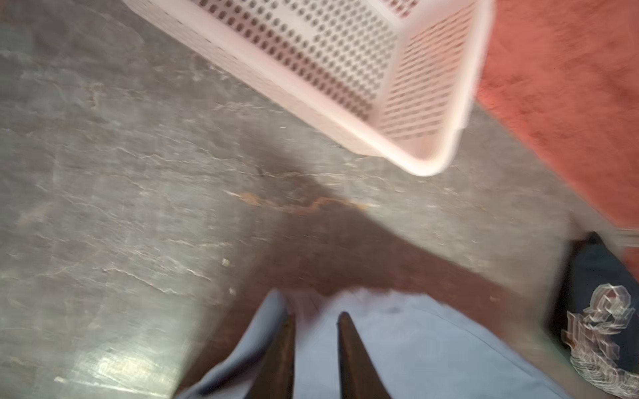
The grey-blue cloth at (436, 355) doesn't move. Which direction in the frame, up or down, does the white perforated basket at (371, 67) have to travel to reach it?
down

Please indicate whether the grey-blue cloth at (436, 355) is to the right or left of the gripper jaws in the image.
right

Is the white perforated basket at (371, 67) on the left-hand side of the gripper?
no

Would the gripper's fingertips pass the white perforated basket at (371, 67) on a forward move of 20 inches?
yes

